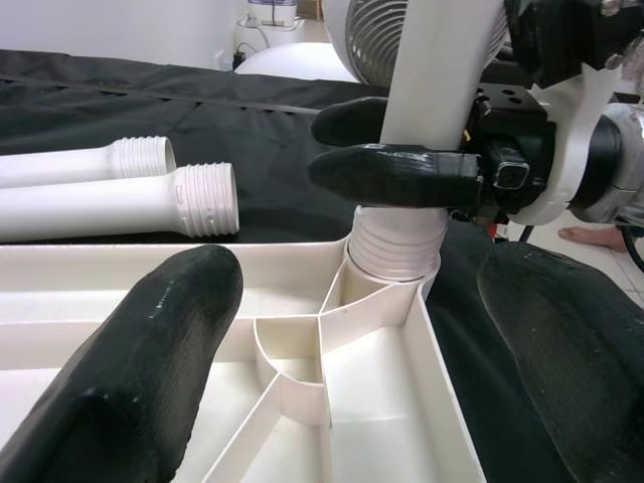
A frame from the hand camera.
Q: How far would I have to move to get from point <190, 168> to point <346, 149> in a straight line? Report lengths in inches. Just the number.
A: 5.4
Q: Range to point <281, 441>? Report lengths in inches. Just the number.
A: 7.2
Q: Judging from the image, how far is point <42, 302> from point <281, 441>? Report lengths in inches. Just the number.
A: 6.4
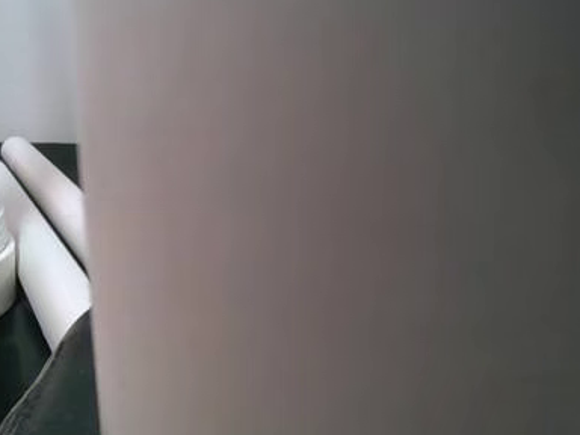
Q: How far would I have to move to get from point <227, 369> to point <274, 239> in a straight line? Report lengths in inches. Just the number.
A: 0.5
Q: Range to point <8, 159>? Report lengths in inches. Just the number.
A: 18.4
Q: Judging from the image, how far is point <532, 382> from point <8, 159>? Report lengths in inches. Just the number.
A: 19.1
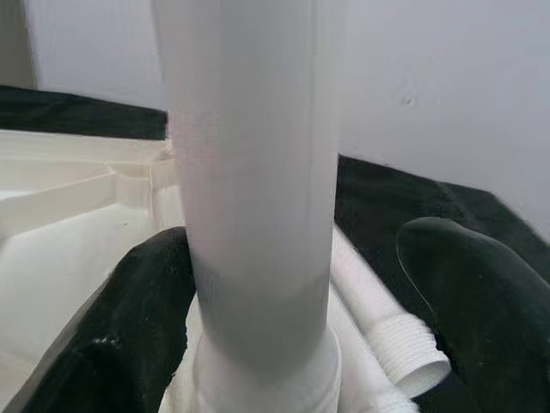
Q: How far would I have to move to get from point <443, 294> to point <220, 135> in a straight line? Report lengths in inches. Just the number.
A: 2.4
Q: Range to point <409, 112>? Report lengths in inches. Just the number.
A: 19.9
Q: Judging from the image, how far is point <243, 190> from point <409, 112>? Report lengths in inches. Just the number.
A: 19.6
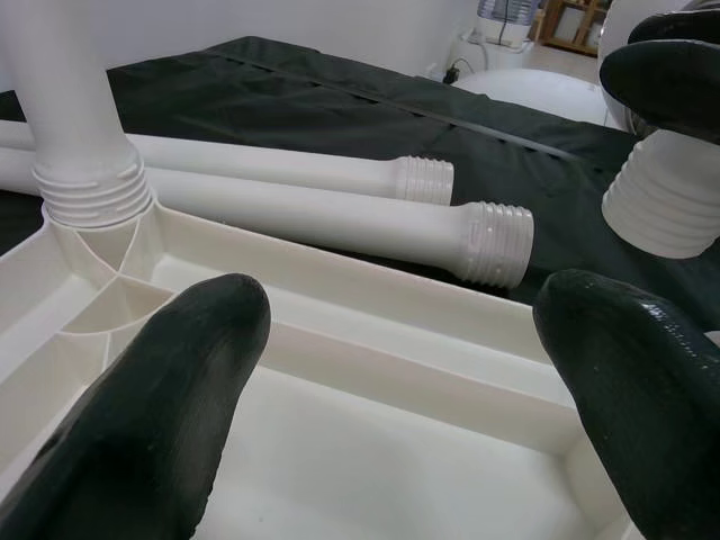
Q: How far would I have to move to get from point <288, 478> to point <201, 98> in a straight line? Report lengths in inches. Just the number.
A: 15.9
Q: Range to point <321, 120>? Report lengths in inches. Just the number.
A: 18.1
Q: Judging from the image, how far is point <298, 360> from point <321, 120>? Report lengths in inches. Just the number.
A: 12.4
